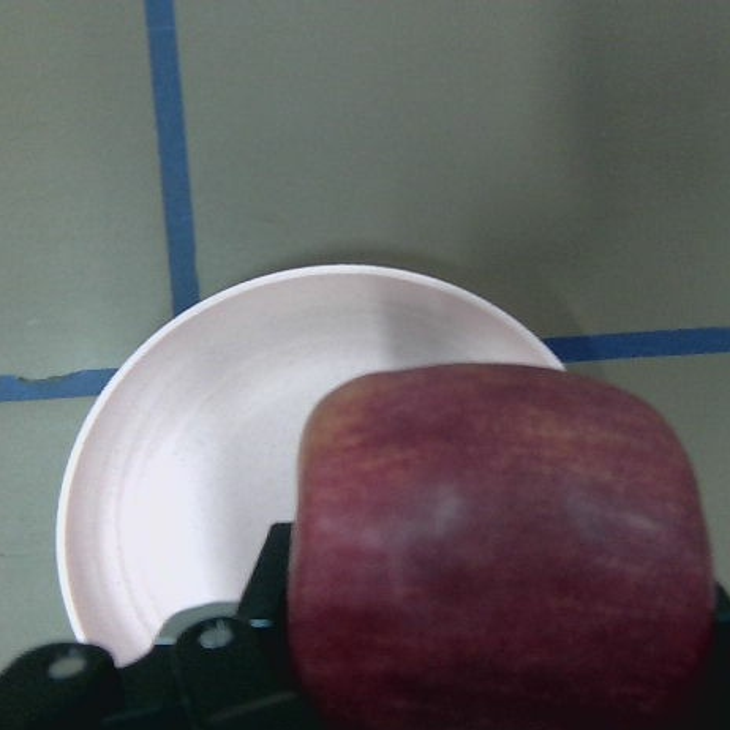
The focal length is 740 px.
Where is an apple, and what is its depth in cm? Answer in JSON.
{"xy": [503, 585], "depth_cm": 10.8}
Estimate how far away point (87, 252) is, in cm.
26.5
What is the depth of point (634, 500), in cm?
11.4
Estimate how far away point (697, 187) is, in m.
0.274
